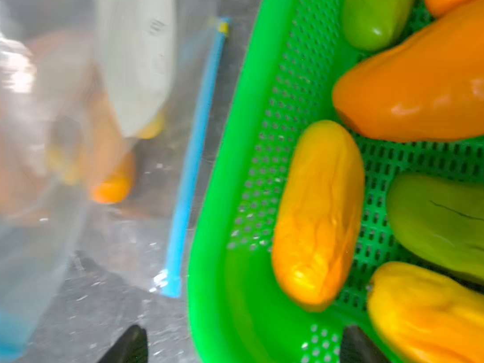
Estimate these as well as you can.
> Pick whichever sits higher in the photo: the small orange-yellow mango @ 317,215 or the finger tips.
The small orange-yellow mango @ 317,215
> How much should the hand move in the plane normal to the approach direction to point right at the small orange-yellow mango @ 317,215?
Right: 0.043 m / down: 0.021 m
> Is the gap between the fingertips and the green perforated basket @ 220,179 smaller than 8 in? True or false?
True
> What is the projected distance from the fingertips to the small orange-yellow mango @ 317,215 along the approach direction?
0.094 m
